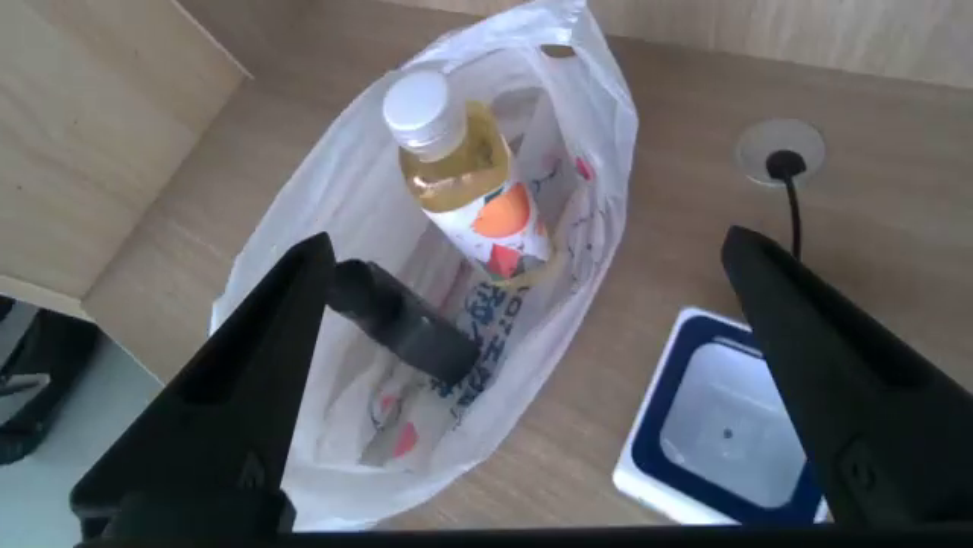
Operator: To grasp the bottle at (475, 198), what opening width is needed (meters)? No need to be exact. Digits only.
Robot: 0.06
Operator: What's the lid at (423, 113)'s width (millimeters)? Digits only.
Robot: 35
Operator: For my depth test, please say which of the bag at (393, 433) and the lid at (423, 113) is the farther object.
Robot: bag
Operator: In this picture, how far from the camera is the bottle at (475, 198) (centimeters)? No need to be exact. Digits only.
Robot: 28
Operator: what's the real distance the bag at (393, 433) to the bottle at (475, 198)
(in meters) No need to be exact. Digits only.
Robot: 0.19
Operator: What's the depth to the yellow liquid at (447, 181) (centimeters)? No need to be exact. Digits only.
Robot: 27
